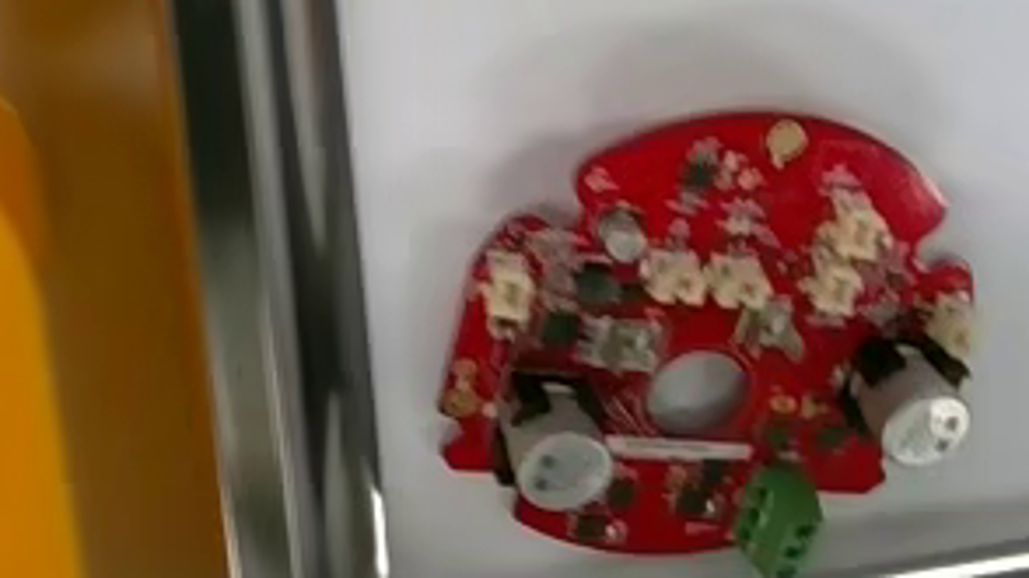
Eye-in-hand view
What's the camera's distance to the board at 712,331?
Roughly 23.5 centimetres.
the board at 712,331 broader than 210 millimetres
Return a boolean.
False
